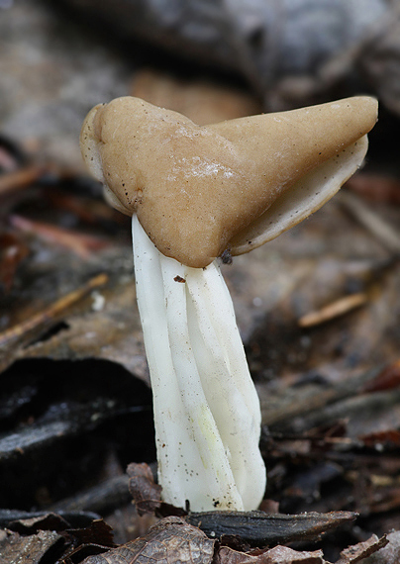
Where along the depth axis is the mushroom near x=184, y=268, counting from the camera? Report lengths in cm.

Somewhere near 14.3 cm.

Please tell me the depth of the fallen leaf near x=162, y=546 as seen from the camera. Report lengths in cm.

The camera is 13.7 cm from the fallen leaf near x=162, y=546.

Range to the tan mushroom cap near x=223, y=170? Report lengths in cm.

Estimated at 14.1 cm.

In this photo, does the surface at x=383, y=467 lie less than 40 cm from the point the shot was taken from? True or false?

True

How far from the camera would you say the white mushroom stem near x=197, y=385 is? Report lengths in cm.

Around 14.4 cm.

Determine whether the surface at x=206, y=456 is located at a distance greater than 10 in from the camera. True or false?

False

